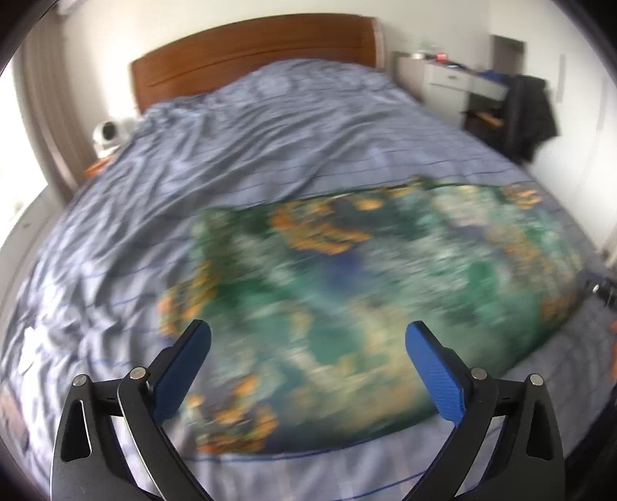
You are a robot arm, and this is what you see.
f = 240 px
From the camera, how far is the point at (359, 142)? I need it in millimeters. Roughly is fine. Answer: 539 millimetres
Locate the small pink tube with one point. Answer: No small pink tube in this image
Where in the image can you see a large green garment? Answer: (366, 270)
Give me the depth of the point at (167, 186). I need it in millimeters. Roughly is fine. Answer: 475 millimetres
